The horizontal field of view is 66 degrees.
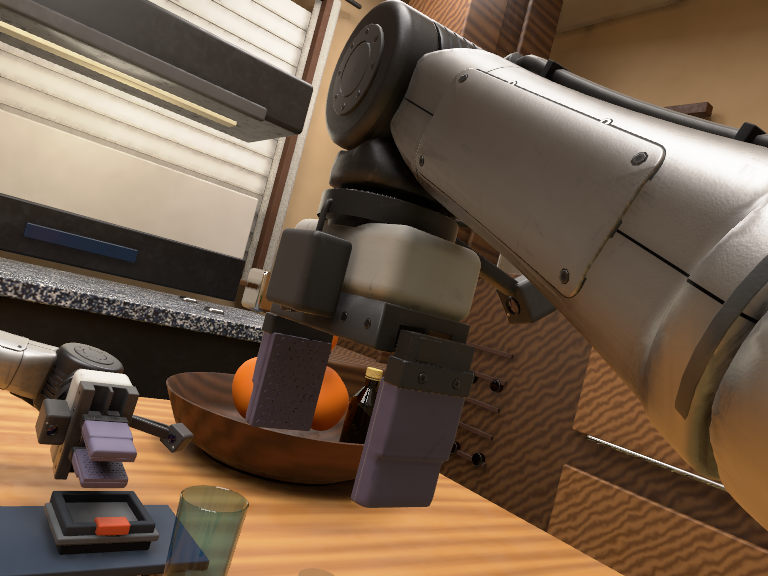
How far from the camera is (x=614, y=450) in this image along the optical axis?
1929 mm

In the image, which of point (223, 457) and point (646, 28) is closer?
point (223, 457)

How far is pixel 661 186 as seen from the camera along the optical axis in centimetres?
13.7

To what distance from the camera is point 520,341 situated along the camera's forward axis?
91.09 inches

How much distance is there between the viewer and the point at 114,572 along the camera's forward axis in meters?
0.51

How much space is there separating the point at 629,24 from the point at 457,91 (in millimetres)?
3609

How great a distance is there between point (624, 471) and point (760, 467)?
2010 millimetres

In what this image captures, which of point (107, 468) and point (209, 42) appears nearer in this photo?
point (107, 468)

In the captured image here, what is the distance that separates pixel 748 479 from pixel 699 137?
8.2 centimetres

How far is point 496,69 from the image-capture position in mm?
216

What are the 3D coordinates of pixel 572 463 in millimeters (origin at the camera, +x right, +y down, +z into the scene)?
(653, 608, 2032)

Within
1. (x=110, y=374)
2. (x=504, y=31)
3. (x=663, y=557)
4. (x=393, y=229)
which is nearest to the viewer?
(x=393, y=229)

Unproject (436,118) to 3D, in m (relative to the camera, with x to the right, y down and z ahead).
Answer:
(0.020, -0.066, 0.227)

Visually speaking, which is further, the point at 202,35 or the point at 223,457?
the point at 202,35

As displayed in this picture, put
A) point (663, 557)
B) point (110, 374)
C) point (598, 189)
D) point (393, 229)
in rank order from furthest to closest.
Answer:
point (663, 557)
point (110, 374)
point (393, 229)
point (598, 189)

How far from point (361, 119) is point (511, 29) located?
2811 mm

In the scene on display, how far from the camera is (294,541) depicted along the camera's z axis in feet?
2.22

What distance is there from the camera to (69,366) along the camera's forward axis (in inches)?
24.88

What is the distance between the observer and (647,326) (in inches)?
5.12

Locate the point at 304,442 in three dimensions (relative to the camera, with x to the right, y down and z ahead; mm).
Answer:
(-108, 209, 793)

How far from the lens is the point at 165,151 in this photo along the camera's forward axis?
2828mm

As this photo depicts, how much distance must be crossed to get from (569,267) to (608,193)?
0.02 meters

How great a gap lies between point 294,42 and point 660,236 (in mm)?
3341
